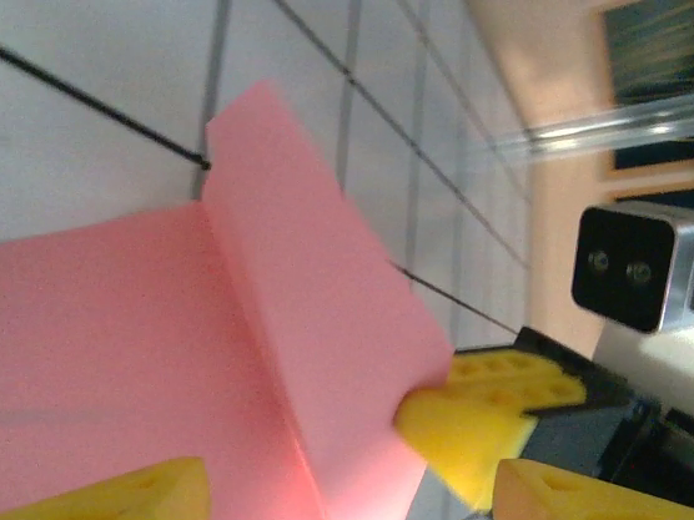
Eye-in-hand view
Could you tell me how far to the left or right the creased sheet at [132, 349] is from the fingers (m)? 0.07 metres left.
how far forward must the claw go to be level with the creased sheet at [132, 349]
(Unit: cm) 8 centimetres.
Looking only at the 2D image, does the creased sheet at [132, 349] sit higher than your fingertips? Yes.
